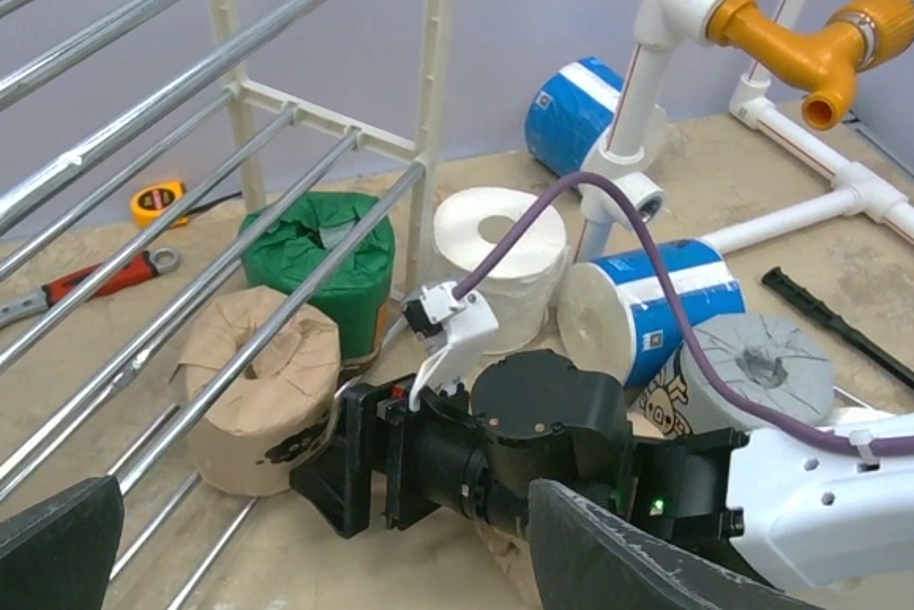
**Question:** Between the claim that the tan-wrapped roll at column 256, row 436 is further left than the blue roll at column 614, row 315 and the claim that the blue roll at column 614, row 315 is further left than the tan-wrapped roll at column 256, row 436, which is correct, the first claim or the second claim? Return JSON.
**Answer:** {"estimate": "the first claim"}

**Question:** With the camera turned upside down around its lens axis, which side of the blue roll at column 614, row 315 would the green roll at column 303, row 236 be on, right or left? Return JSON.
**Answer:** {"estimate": "right"}

